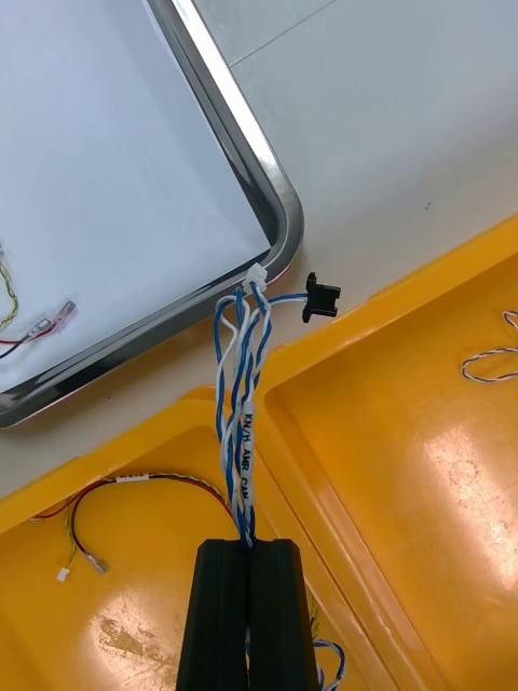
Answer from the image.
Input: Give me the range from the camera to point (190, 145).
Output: 27.2 centimeters
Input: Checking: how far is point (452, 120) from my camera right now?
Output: 26.8 centimeters
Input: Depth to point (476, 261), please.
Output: 21.4 centimeters
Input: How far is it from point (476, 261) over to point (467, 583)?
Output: 23.5 centimeters
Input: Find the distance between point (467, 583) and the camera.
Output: 30.3 centimeters
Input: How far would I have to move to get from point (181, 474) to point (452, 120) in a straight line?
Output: 29.5 centimeters
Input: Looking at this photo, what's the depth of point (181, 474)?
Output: 30.0 centimeters
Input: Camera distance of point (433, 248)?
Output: 27.9 centimeters
